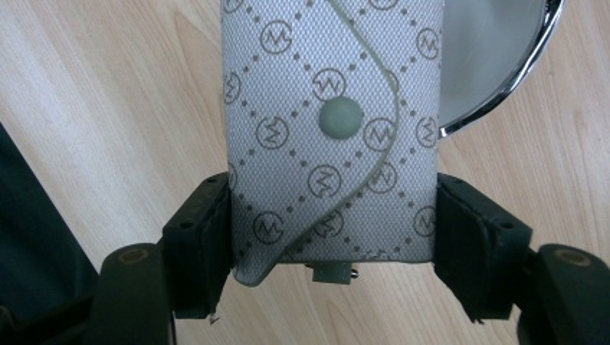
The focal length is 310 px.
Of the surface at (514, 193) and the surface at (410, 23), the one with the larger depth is the surface at (514, 193).
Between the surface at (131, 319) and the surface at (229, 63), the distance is 6.0 cm.
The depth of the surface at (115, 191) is 20.7 cm.
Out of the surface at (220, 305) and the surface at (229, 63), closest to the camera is the surface at (229, 63).
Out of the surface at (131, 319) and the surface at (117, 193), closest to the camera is the surface at (131, 319).
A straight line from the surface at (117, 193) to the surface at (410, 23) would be 20.6 cm long.
